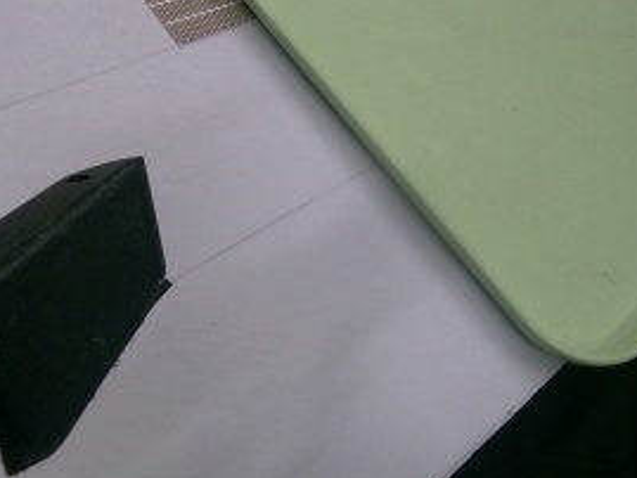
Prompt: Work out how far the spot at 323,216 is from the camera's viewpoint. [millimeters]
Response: 200mm.

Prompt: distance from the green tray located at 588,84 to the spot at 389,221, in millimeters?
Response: roughly 138mm

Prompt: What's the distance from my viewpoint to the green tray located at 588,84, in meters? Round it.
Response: Estimated at 0.25m.

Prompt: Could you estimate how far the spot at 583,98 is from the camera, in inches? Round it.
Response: 9in from the camera.

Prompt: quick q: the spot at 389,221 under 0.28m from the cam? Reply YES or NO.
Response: YES

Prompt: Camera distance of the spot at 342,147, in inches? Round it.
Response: It's roughly 8in from the lens.

